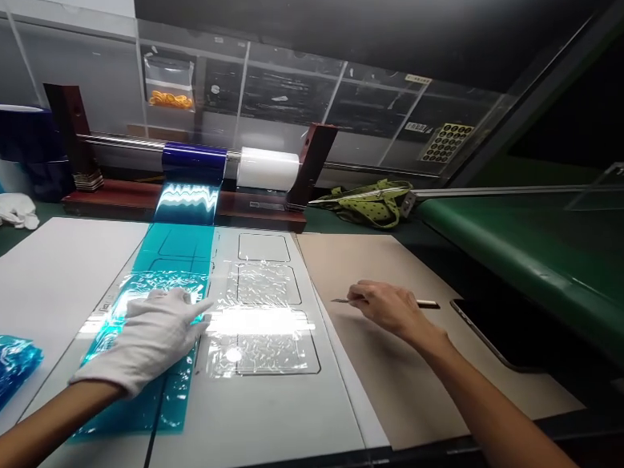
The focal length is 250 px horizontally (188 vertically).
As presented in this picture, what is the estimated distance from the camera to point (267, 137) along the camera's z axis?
692mm

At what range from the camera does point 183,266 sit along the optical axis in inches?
17.34

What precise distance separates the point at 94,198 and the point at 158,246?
23.4 cm

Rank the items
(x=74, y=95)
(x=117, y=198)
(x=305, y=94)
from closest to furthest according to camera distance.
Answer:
(x=74, y=95) → (x=117, y=198) → (x=305, y=94)

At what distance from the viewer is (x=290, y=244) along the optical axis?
607 mm

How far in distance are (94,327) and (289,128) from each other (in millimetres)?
731

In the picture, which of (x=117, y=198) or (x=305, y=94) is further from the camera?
(x=305, y=94)

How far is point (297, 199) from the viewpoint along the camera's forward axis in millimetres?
617

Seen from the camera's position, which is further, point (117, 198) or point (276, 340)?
point (117, 198)

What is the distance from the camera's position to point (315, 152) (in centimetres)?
54.9

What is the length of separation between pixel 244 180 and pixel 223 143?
20.4 cm

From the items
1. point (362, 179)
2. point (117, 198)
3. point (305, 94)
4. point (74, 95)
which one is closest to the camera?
point (74, 95)

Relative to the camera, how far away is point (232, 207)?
0.53 m

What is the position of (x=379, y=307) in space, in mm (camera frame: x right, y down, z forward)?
(87, 130, 375)

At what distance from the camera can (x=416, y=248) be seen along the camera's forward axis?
2.468 feet

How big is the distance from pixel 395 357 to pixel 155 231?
53.7cm

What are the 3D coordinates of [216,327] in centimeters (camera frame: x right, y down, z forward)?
(-14.4, 18.3, 36.6)

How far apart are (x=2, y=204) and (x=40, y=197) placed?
0.293ft

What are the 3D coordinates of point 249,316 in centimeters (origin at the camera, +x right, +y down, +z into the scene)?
(-10.1, 17.1, 39.4)

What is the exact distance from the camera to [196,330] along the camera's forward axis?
313 mm

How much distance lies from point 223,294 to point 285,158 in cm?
39.3

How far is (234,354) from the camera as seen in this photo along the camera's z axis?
33.8 centimetres
